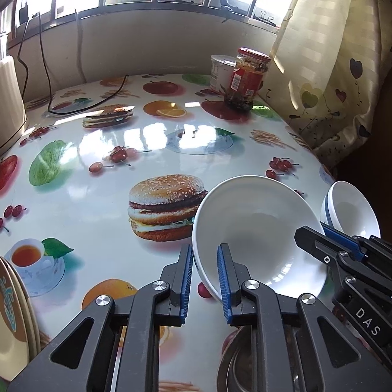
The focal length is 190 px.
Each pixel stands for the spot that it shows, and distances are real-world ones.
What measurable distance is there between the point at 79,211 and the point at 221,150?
211 mm

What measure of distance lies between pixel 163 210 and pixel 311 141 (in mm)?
503

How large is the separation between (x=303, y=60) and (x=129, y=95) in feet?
1.49

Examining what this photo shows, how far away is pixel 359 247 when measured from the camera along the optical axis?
0.10 metres

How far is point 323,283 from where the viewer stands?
0.10 m

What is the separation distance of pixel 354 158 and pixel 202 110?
2.732 feet

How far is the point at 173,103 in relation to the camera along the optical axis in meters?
0.34

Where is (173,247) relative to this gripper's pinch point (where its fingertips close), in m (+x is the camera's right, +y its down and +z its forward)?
(-0.027, 0.011, 0.047)

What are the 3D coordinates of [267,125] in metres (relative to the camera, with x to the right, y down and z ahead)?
(0.147, -0.148, 0.345)

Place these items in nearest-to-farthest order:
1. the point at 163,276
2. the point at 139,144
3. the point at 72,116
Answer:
the point at 163,276
the point at 139,144
the point at 72,116

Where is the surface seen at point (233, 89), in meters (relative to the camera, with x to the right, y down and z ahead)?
(0.073, -0.216, 0.324)

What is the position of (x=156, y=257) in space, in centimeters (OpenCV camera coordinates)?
(-3.8, 5.8, 16.8)

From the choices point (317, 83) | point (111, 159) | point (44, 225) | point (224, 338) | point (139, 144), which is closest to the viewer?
point (224, 338)

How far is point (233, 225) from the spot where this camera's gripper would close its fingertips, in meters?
0.04

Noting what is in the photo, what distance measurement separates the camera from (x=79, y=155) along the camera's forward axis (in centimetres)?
22.2

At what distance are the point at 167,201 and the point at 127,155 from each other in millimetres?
93

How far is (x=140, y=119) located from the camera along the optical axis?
28.7 centimetres

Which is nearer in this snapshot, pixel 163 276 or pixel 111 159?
pixel 163 276

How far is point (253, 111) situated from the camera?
374mm

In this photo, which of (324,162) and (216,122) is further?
(324,162)

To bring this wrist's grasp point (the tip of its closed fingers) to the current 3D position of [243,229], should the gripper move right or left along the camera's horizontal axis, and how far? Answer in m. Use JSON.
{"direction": "right", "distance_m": 0.035}

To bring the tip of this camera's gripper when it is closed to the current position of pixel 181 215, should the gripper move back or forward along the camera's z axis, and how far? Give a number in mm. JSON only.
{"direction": "forward", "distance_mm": 68}

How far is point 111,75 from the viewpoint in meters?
0.41

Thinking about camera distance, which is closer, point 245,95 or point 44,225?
point 44,225

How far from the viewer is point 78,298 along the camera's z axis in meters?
0.13

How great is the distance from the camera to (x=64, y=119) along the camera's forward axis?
10.58 inches

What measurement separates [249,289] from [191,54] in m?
0.57
